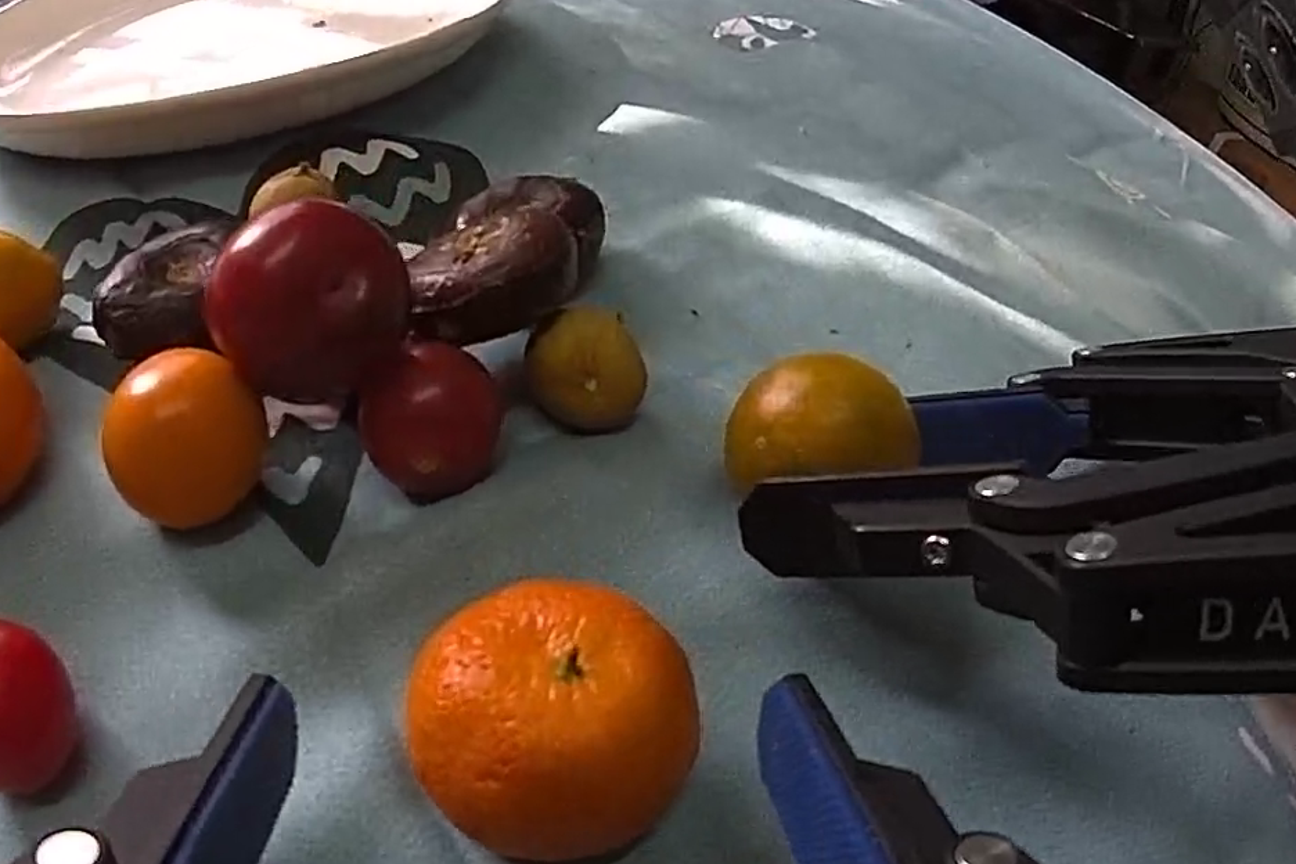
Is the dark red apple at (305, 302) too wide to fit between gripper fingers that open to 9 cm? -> no
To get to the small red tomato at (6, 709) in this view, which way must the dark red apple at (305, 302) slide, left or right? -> left
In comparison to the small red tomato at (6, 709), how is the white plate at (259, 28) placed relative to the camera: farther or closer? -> farther
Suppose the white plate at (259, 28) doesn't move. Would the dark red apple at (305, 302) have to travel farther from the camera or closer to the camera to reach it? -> farther
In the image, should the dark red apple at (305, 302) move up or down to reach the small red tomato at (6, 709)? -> down
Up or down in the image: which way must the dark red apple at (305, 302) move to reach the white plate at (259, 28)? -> up
